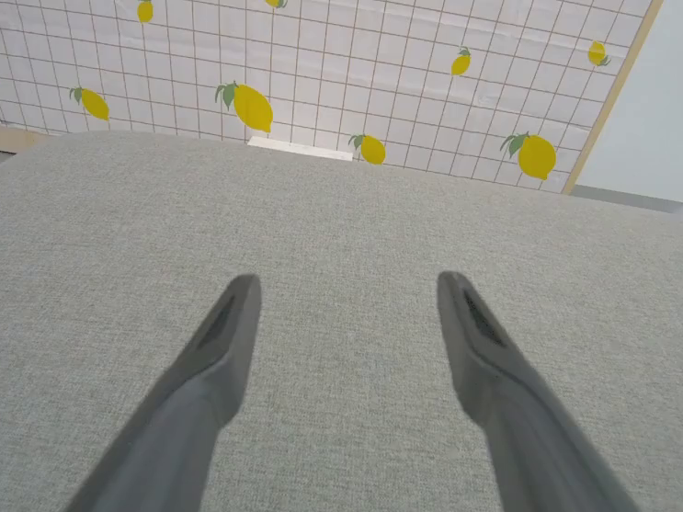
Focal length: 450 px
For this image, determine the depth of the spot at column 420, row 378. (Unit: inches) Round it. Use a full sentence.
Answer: In camera coordinates, the spot at column 420, row 378 has a depth of 9 inches.
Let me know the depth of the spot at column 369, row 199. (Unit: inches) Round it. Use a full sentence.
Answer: From the lens, the spot at column 369, row 199 is about 15 inches away.
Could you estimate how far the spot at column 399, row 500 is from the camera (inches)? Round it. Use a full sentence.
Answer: The image puts the spot at column 399, row 500 at a depth of 7 inches.
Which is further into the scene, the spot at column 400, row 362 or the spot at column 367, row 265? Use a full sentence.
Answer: Between the spot at column 400, row 362 and the spot at column 367, row 265, the one lying at greater depth is the spot at column 367, row 265.
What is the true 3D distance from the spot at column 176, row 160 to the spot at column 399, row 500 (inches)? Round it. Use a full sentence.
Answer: The vector from the spot at column 176, row 160 to the spot at column 399, row 500 has a length of 13 inches.
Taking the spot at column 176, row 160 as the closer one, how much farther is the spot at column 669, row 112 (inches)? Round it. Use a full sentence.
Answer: Behind the spot at column 176, row 160, at a greater camera distance, sits the spot at column 669, row 112, by 25 inches.
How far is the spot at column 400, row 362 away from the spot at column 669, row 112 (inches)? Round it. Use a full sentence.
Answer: The segment joining the spot at column 400, row 362 and the spot at column 669, row 112 has a length of 45 inches.
